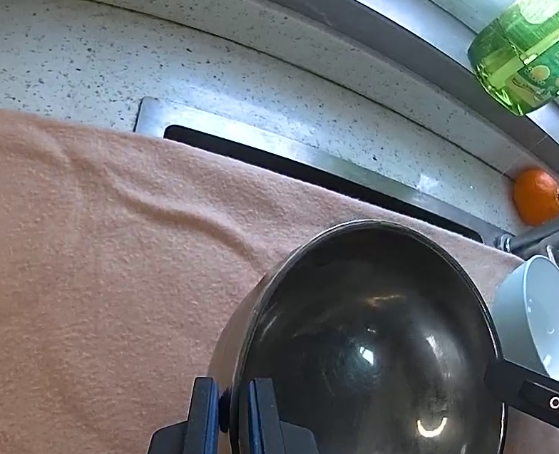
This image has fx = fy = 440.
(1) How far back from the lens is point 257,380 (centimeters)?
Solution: around 11.5 cm
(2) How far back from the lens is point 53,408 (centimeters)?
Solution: around 15.9 cm
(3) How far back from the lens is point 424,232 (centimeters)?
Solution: around 32.7 cm
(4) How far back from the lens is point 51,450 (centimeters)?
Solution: around 15.1 cm
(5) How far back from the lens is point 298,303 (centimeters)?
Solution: around 17.1 cm
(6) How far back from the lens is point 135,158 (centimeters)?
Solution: around 23.2 cm
